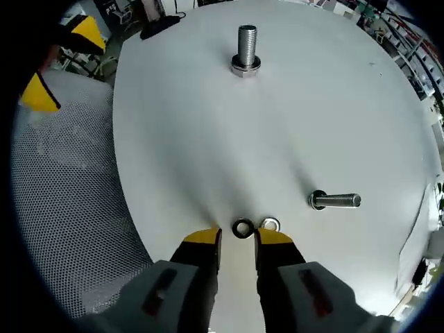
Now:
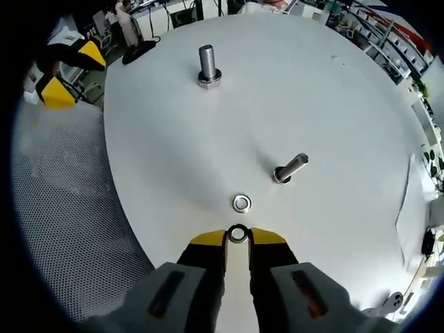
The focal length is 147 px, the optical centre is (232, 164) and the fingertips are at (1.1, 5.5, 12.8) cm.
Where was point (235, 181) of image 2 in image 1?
[268, 199]
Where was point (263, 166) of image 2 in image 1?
[301, 188]
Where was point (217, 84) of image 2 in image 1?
[254, 74]
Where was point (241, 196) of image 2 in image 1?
[271, 219]
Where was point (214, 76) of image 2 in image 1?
[251, 64]
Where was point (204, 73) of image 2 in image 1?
[240, 59]
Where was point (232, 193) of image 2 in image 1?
[262, 213]
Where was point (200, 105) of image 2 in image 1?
[233, 96]
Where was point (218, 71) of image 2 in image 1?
[257, 59]
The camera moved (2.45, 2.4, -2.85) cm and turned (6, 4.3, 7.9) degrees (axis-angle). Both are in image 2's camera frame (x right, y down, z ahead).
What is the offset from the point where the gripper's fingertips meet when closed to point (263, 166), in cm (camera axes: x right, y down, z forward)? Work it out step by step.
In image 1: (301, 188)
Lens distortion: too large to triangulate
Depth by eye ~ 16.0 cm
Right of the camera = (x - centre x) * depth / focal length = (263 - 232) * 16.0 / 147 = 3.4 cm
Down from the camera = (y - centre y) * depth / focal length = (166 - 164) * 16.0 / 147 = 0.2 cm
From the fingertips = (right, down, depth) - fingertips = (3.4, 0.2, 16.0) - (1.1, 5.5, 12.8) = (2.3, -5.3, 3.2) cm
Would closing now pinch that exact spot? no
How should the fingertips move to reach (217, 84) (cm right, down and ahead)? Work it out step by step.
In image 1: (254, 74)
Lens distortion: too large to triangulate
Depth by eye ~ 19.4 cm
Right of the camera ~ -2.3 cm
Down from the camera ~ -12.0 cm
From the fingertips = (right, down, depth) - fingertips = (-2.3, -12.0, 19.4) - (1.1, 5.5, 12.8) = (-3.4, -17.5, 6.6) cm
Would closing now pinch that exact spot? no
